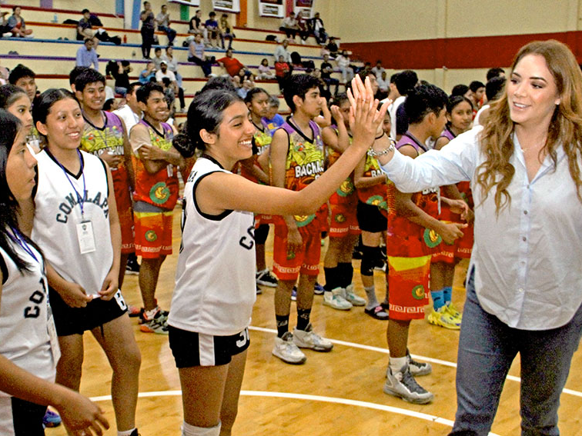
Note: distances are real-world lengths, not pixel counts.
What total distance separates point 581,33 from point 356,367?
15.9 m

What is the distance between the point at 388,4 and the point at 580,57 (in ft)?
22.2

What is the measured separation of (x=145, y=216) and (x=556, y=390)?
3664mm

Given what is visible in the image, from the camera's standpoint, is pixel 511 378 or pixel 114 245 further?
pixel 511 378

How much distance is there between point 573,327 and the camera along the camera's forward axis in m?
2.46

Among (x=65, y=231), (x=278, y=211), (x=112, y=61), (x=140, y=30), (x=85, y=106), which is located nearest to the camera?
(x=278, y=211)

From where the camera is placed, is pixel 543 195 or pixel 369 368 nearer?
pixel 543 195

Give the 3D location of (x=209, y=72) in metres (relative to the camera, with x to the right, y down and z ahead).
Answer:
(-2.22, -3.93, 17.84)

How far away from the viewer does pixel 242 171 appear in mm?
6228

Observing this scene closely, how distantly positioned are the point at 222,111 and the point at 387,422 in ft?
7.02

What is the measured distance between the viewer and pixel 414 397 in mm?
4066

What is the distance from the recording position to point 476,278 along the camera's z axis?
2.57 m

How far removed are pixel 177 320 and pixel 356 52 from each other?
70.3ft

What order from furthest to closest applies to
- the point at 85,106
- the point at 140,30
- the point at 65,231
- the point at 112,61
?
the point at 140,30 > the point at 112,61 > the point at 85,106 > the point at 65,231

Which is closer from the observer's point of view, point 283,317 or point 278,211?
point 278,211

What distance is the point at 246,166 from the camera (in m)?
5.70

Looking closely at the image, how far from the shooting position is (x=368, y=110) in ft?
7.19

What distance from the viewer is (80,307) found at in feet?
9.89

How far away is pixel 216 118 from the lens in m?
2.76

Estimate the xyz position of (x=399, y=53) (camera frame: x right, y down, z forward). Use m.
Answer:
(3.59, -5.44, 21.70)

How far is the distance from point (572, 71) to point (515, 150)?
0.34 m

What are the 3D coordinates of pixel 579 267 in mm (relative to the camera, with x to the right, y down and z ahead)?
(1061, 181, 2413)

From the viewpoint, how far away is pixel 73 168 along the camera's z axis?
10.4ft
